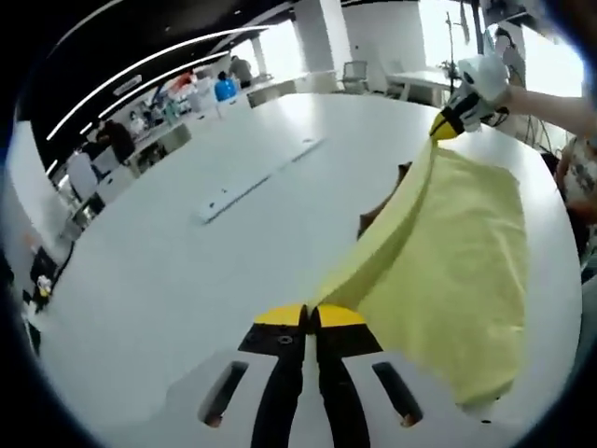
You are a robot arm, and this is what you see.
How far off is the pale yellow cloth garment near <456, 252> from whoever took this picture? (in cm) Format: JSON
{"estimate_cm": 15.3}
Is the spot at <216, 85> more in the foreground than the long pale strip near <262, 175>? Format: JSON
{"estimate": false}
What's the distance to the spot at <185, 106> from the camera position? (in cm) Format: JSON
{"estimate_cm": 390.9}
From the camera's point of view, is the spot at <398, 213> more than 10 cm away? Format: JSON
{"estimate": true}
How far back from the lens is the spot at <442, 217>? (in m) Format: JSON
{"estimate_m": 0.185}
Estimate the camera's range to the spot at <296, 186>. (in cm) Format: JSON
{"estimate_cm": 27.8}
